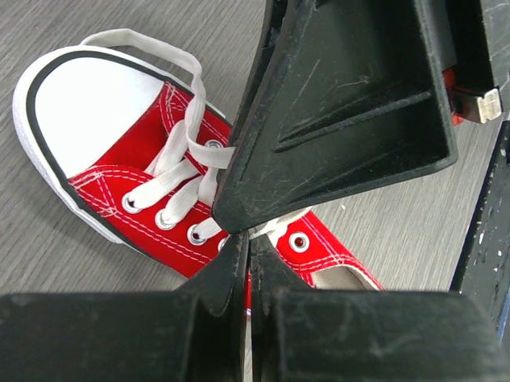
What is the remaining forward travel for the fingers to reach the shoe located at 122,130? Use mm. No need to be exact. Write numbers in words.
forty-two millimetres
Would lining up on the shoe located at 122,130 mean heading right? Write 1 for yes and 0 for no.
0
